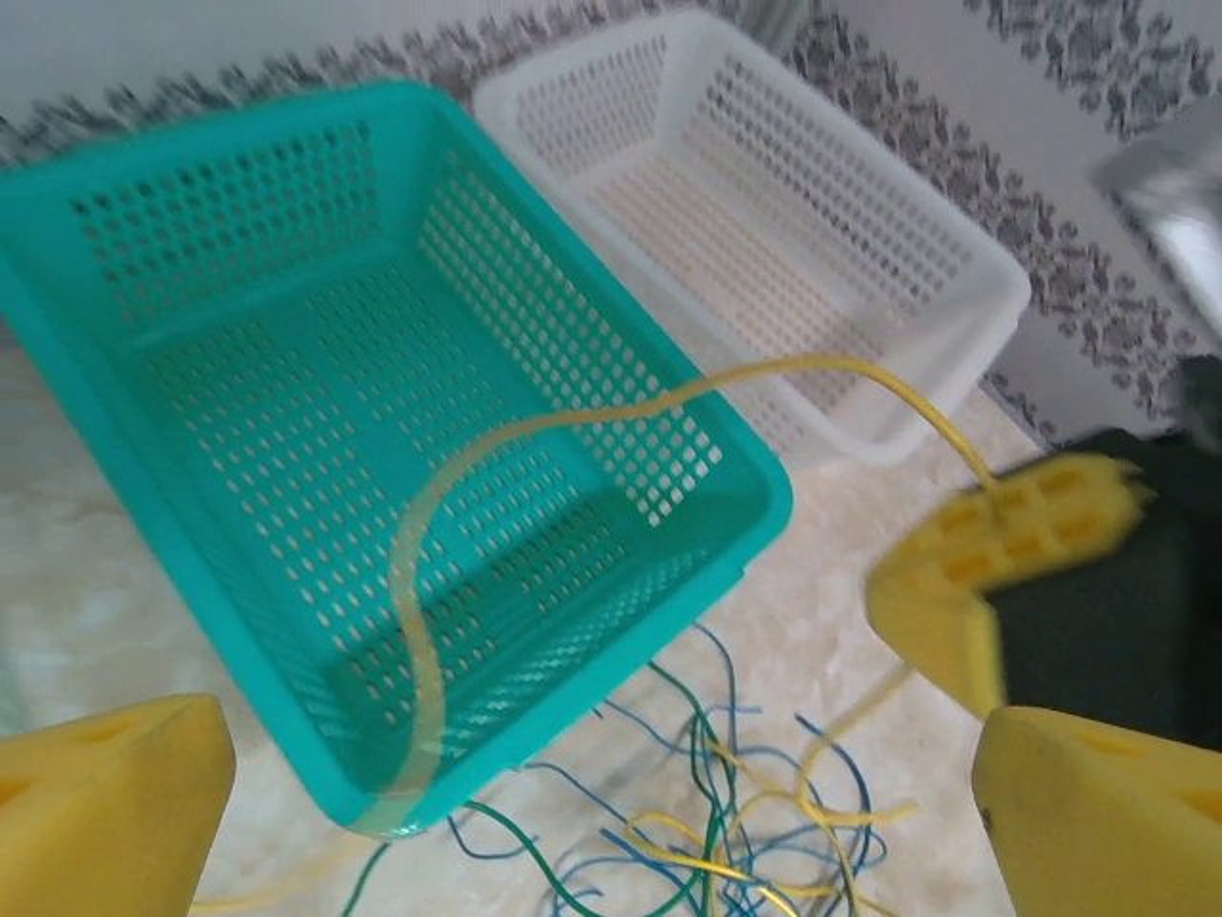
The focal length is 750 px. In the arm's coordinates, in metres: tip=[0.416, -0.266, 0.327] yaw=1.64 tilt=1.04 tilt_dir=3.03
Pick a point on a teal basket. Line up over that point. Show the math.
Teal basket: pixel (277, 304)
Going straight down, the gripper lands at: (400, 874)
Gap right in the image ≈ -0.121 m
Gap up in the image ≈ 0.310 m
Image right, in the arm's axes = (cos(yaw), sin(yaw)) = (cos(1.64), sin(1.64)) = (-0.069, 0.998)
Image up, in the arm's axes = (-sin(yaw), cos(yaw)) = (-0.998, -0.069)
Move = gap right * image right + gap up * image up = -0.121 * (-0.069, 0.998) + 0.310 * (-0.998, -0.069) = (-0.301, -0.142) m
Goal = tip + move = (0.416, -0.266) + (-0.301, -0.142) = (0.115, -0.408) m
Length of the move = sqrt((-0.301)^2 + (-0.142)^2) = 0.333 m
Already lined up (within 0.02 m)? 0.333 >= 0.02, so no
